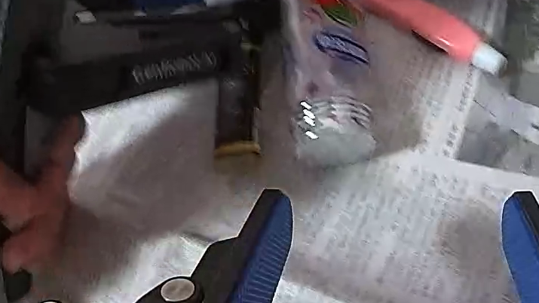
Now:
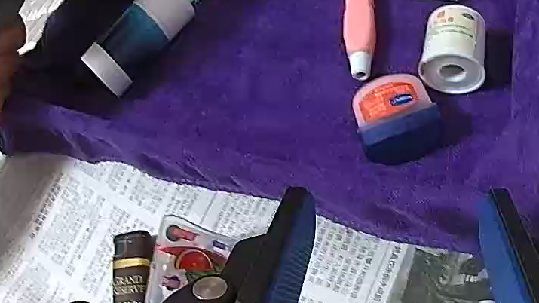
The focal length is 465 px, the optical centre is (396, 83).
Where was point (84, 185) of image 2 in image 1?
hidden
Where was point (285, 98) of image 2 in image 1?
out of view
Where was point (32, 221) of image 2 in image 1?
hidden
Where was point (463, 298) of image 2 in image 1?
out of view
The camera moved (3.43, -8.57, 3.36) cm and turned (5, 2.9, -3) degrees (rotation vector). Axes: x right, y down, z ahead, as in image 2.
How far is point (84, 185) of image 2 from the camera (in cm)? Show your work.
Same point in image 1: hidden, so can't triangulate
Depth by eye ≈ 22.2 cm
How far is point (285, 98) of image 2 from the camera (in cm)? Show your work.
Same point in image 1: out of view, so can't triangulate
Depth by eye ≈ 23.0 cm
